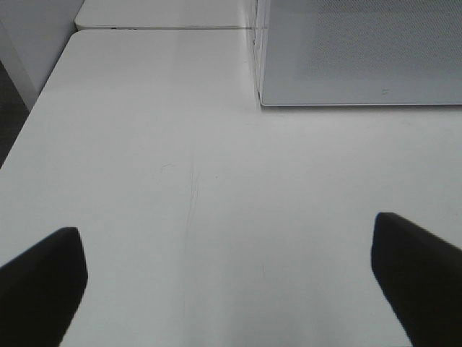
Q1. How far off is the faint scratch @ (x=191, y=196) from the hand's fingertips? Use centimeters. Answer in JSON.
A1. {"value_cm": 32.4}

